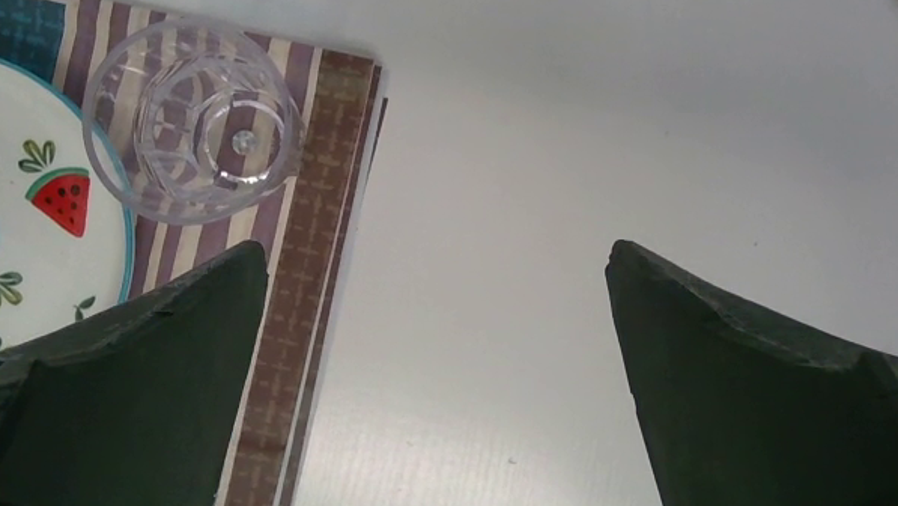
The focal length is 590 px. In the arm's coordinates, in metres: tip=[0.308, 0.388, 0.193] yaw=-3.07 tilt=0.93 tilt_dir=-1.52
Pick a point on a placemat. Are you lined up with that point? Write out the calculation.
Placemat: pixel (54, 30)
Spot straight below the gripper: (422, 226)
Offset right in the image: about -0.204 m
Offset up in the image: about 0.107 m
Image right, in the arm's axes = (cos(yaw), sin(yaw)) = (cos(-3.07), sin(-3.07)) = (-0.997, -0.072)
Image up, in the arm's axes = (-sin(yaw), cos(yaw)) = (0.072, -0.997)
Move = offset right * image right + offset up * image up = -0.204 * (-0.997, -0.072) + 0.107 * (0.072, -0.997) = (0.211, -0.092) m
Goal = tip + move = (0.308, 0.388) + (0.211, -0.092) = (0.519, 0.296) m
Distance to move = sqrt(0.211^2 + (-0.092)^2) = 0.230 m
Lined up (within 0.02 m)? 0.230 >= 0.02, so no
